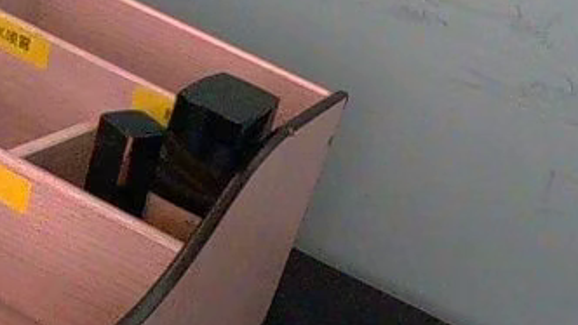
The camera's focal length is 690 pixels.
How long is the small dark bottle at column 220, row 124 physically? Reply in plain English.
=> around 50 millimeters
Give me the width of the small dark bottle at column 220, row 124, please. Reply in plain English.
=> 28 millimeters
